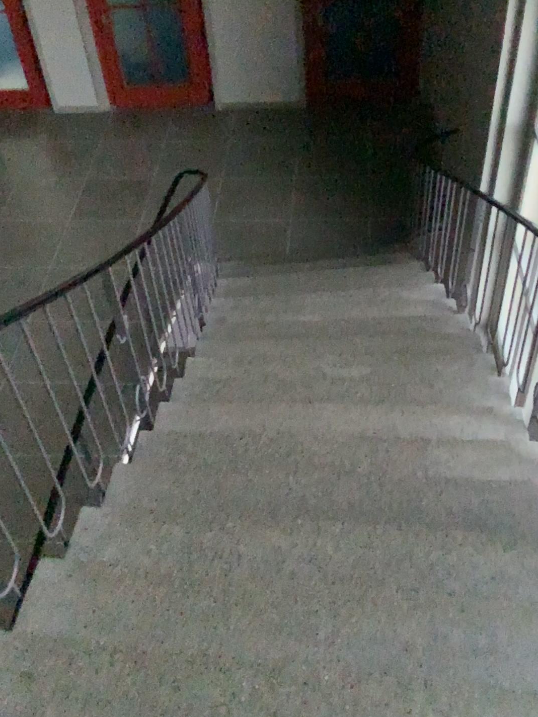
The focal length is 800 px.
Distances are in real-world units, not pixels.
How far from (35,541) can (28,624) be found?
0.27m

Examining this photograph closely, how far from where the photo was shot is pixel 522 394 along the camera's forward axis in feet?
11.9

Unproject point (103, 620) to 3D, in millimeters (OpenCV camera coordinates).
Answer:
(-441, 700, 2145)

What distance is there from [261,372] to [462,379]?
3.23 ft

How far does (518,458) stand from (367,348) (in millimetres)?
1391

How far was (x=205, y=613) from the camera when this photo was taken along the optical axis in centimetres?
216

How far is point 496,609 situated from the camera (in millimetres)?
2186

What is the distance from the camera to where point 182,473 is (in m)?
2.95

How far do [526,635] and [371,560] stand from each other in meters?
0.49

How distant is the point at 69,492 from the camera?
8.60ft

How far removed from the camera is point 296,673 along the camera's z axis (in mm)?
1928

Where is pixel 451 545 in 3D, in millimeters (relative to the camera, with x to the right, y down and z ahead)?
(571, 586, 2503)

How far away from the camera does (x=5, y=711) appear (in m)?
1.84

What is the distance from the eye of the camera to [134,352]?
3.30 metres

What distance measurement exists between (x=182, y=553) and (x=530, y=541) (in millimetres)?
1093

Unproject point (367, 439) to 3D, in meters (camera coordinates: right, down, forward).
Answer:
(0.40, 0.33, 3.23)

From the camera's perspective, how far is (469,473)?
2.94 meters
